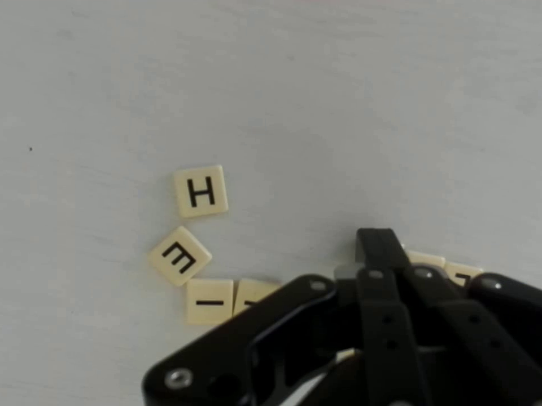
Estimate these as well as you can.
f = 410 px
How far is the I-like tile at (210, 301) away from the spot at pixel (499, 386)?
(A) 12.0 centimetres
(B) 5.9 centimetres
A
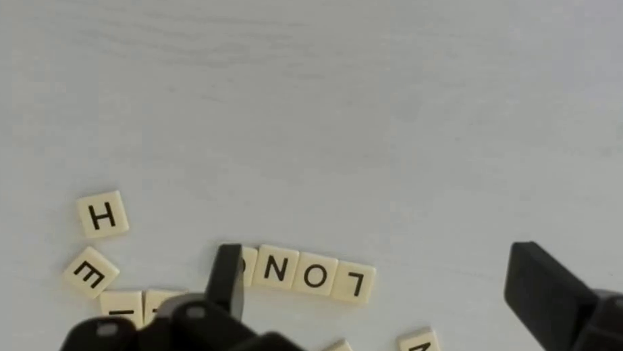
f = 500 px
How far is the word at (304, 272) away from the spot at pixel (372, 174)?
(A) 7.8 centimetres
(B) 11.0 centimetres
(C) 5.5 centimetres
C
